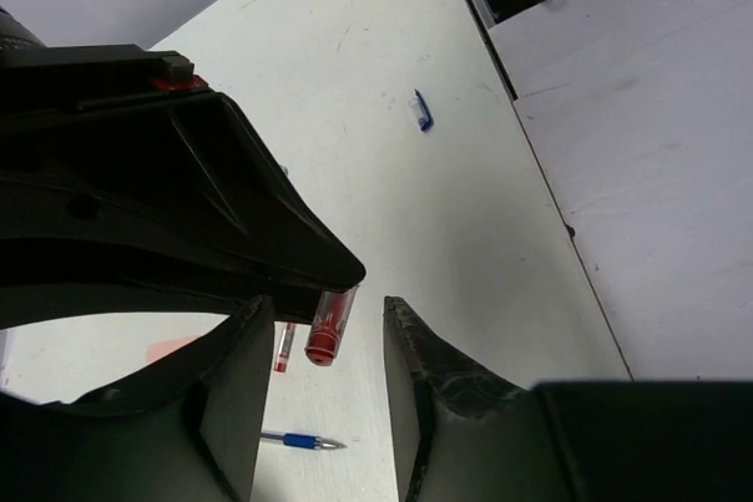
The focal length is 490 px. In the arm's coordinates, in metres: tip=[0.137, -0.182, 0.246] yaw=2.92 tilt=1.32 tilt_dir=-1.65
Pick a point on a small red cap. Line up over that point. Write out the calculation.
Small red cap: pixel (330, 324)
Going straight down, the gripper lands at: (327, 307)
Offset right in the picture ≈ 0.003 m
Offset up in the picture ≈ -0.006 m
Picture right, in the arm's axes = (cos(yaw), sin(yaw)) = (cos(2.92), sin(2.92)) = (-0.976, 0.220)
Picture up, in the arm's axes = (-sin(yaw), cos(yaw)) = (-0.220, -0.976)
Move = offset right × picture right + offset up × picture up = 0.003 × (-0.976, 0.220) + (-0.006) × (-0.220, -0.976) = (-0.002, 0.007) m
New position = tip + move = (0.137, -0.182) + (-0.002, 0.007) = (0.135, -0.175) m
Length of the move = √((-0.002)² + 0.007²) = 0.007 m
Already lined up (within 0.02 m)? 0.007 < 0.02, so yes
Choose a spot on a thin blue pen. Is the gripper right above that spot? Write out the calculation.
Thin blue pen: pixel (306, 441)
Going straight down, the gripper lands at: (327, 307)
Offset right in the picture ≈ -0.162 m
Offset up in the picture ≈ -0.029 m
Picture right, in the arm's axes = (cos(yaw), sin(yaw)) = (cos(2.92), sin(2.92)) = (-0.976, 0.220)
Picture up, in the arm's axes = (-sin(yaw), cos(yaw)) = (-0.220, -0.976)
Move = offset right × picture right + offset up × picture up = -0.162 × (-0.976, 0.220) + (-0.029) × (-0.220, -0.976) = (0.164, -0.007) m
New position = tip + move = (0.137, -0.182) + (0.164, -0.007) = (0.301, -0.189) m
Length of the move = √(0.164² + (-0.007)²) = 0.164 m
Lined up (within 0.02 m)? 0.164 ≥ 0.02, so no
